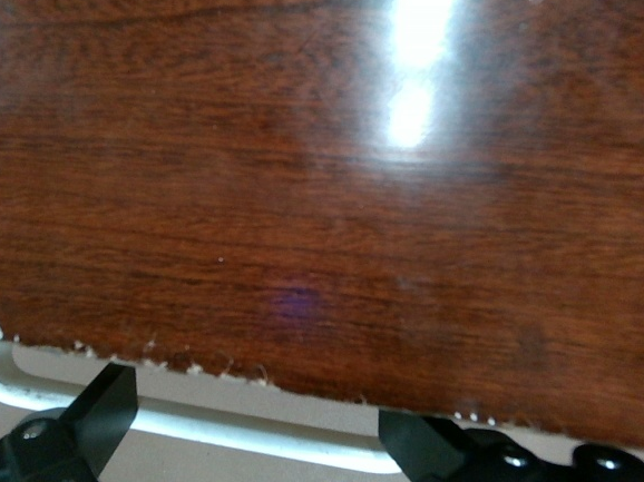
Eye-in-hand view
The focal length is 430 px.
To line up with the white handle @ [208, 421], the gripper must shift left.
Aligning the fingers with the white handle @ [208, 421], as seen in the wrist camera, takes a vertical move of 0.7 cm down.
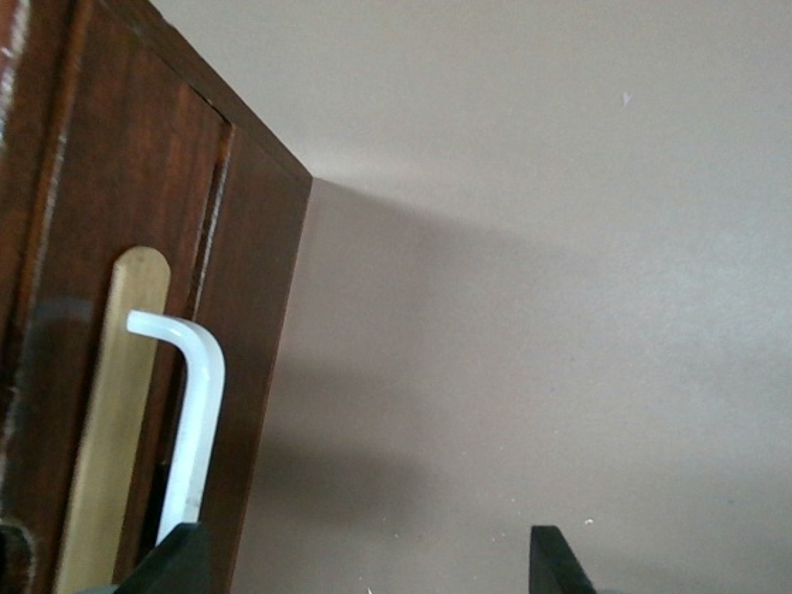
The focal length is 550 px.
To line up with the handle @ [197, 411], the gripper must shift left.
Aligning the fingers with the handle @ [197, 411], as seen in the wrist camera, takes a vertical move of 4.1 cm up.
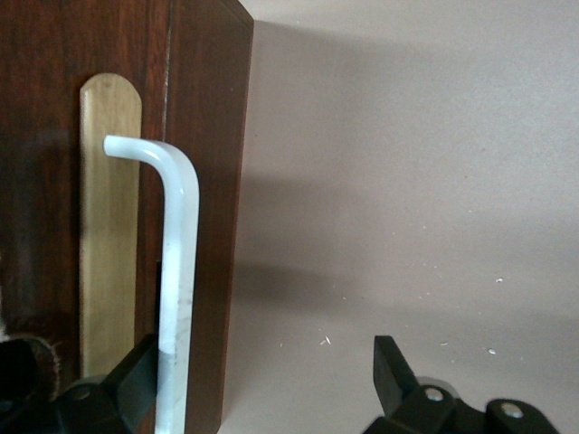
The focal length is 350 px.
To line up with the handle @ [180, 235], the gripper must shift left.
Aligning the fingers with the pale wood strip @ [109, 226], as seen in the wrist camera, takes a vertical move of 6.2 cm up.
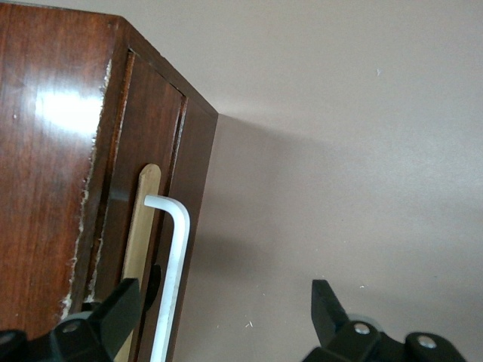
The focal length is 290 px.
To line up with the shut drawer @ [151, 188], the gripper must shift left.
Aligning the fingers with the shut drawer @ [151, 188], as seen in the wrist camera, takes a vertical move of 5.6 cm up.
